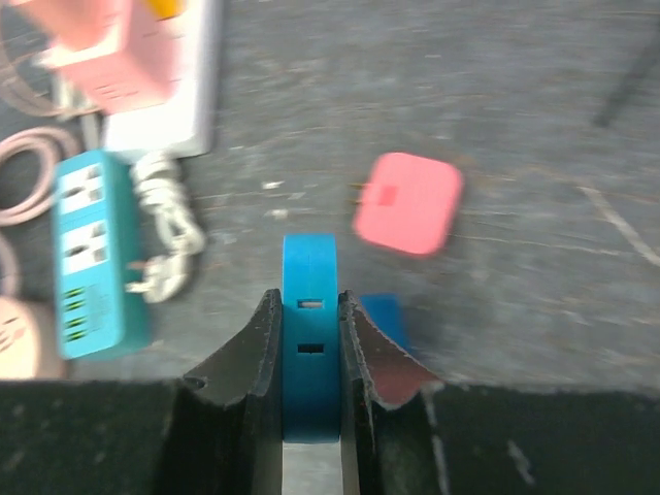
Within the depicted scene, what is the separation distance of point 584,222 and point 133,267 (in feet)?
0.985

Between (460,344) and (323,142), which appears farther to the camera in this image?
(323,142)

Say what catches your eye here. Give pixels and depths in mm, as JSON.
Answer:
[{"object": "flat blue plug", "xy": [309, 330], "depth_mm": 125}, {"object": "pink plug", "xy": [407, 203], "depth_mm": 290}]

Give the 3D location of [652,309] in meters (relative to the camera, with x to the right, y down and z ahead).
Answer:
(0.185, 0.036, 0.259)

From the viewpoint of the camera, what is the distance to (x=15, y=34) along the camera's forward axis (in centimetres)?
45.1

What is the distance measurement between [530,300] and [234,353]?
0.232 meters

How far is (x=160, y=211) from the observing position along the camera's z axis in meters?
0.323

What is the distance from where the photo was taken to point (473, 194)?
11.80 inches

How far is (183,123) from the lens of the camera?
33.2 cm

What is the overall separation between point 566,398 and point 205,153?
13.92 inches

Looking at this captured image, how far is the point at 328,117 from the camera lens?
34.1cm

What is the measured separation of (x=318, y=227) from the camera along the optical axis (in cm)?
31.7

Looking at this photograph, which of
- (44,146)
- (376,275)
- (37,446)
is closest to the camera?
(37,446)

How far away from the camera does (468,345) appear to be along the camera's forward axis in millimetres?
274

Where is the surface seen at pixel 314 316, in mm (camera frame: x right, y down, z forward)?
(-5, 19, 127)

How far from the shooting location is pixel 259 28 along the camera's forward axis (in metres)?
0.380

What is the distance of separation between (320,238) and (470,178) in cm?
19.7

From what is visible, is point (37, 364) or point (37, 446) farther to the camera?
point (37, 364)
